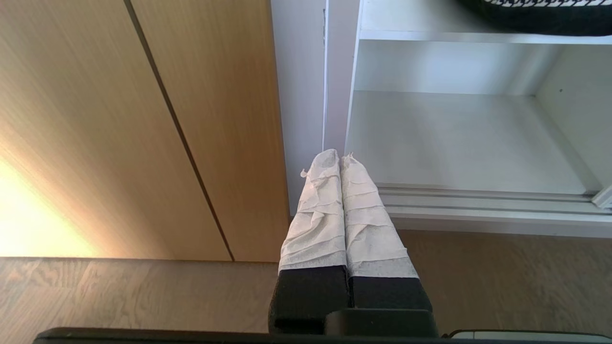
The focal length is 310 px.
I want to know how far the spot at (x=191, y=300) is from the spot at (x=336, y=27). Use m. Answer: ~0.695 m
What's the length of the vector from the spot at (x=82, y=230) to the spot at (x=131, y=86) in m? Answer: 0.471 m
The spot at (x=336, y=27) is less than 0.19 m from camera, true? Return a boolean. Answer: false
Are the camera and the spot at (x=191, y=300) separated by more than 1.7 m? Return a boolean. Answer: false
